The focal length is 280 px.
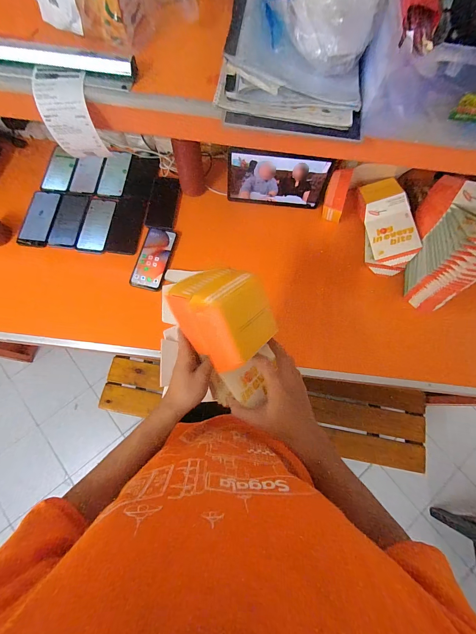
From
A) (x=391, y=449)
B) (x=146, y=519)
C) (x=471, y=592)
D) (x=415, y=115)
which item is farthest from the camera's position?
(x=471, y=592)

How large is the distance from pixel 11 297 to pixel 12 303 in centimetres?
2.4

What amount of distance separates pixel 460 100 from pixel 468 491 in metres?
1.551

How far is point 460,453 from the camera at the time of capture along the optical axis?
4.153 ft

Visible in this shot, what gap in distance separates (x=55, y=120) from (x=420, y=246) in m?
0.765

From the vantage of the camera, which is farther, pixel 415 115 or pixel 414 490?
pixel 414 490

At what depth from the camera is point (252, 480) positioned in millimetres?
318

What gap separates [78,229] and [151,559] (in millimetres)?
734

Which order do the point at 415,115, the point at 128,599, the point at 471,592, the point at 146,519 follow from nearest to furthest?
the point at 128,599 → the point at 146,519 → the point at 415,115 → the point at 471,592

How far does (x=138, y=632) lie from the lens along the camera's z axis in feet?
0.556

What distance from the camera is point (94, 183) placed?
756mm

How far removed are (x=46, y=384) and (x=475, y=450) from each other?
2042mm

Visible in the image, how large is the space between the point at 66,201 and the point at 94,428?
1062 millimetres

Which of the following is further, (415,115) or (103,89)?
(103,89)

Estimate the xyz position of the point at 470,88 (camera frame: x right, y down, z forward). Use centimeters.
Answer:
(28.4, -28.0, 34.4)

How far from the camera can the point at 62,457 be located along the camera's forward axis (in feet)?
4.299

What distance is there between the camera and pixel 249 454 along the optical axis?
14.68 inches

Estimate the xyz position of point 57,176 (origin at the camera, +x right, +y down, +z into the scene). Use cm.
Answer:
(-48.9, -38.0, 75.9)

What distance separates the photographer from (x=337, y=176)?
26.36 inches

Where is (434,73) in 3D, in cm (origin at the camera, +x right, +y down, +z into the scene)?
(23.6, -29.3, 33.8)

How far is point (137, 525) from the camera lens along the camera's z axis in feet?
0.775

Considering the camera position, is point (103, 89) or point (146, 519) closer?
point (146, 519)

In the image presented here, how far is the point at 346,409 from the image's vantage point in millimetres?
1100
